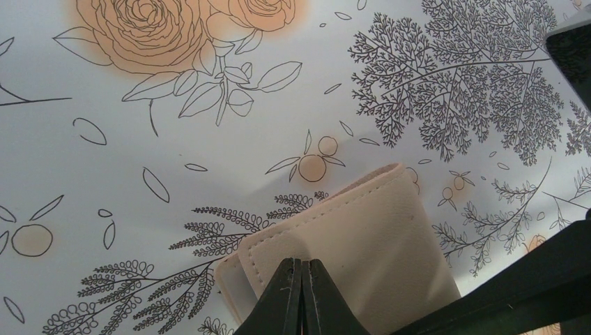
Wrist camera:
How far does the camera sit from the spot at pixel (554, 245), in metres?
It's about 0.088 m away.
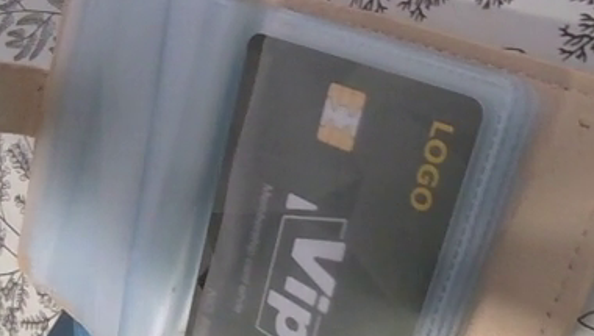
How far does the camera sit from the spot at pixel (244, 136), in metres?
It's about 0.139 m away.
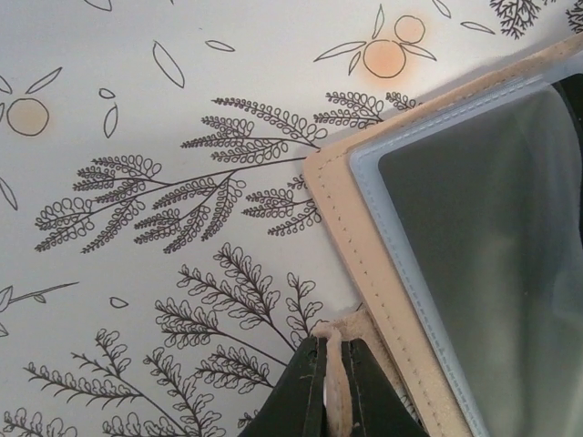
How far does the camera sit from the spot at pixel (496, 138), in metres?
It's about 0.097 m away.
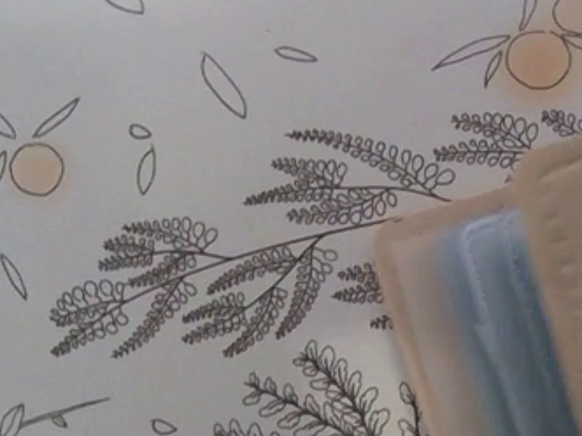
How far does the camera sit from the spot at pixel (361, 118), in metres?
It's about 0.133 m away.
